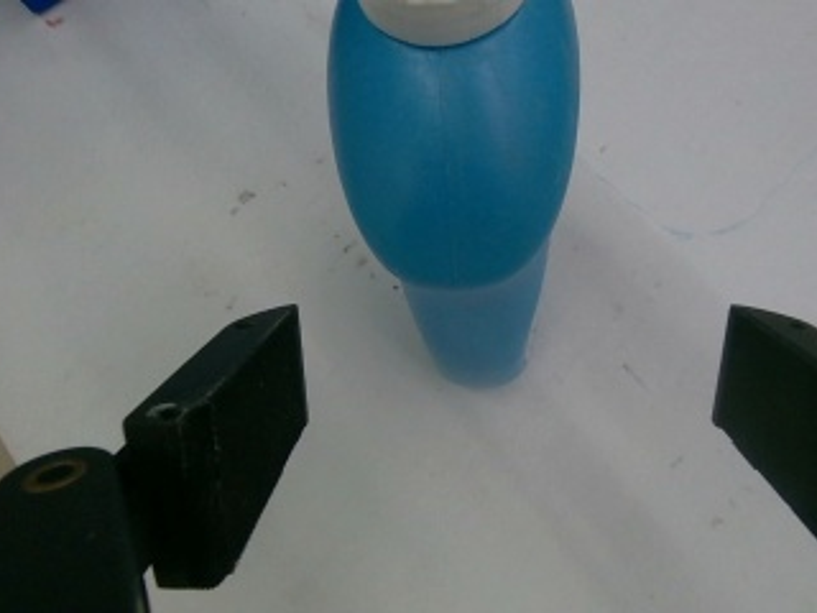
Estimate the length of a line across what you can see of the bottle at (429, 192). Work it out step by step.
Physical size ≈ 4.5 cm
Edges: (345, 192), (565, 192)
Size in pixels = 565 - 345 = 220 px
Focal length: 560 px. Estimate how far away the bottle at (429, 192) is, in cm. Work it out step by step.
Depth = focal length × physical size / size in pixels = 560 × 4.5 / 220 = 11.5 cm
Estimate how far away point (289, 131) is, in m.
0.297
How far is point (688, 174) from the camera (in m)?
0.269
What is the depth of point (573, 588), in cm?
22.0
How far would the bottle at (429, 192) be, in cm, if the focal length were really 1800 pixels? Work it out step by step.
Depth = focal length × physical size / size in pixels = 1800 × 4.5 / 220 = 36.8 cm
